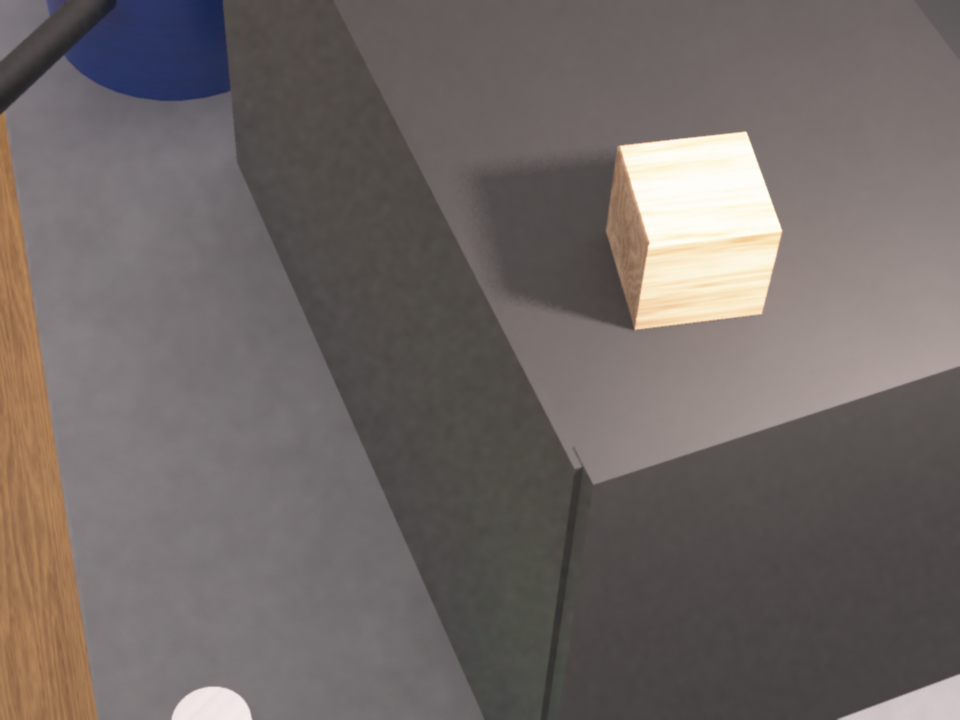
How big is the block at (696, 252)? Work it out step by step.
True size: about 7.0 cm
Edge pixels: (682, 139), (705, 320)
Apparent size = sqrt((705 - 682)^2 + (320 - 139)^2) = 182 px
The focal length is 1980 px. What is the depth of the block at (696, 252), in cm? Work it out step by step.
Distance = focal length * true size / apparent size = 1980 * 7.0 / 182 = 76.2 cm
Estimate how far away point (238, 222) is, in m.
1.20
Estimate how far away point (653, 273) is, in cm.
74.4
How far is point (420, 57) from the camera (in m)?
0.86
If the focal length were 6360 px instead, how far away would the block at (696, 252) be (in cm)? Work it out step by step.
Distance = focal length * true size / apparent size = 6360 * 7.0 / 182 = 244.6 cm
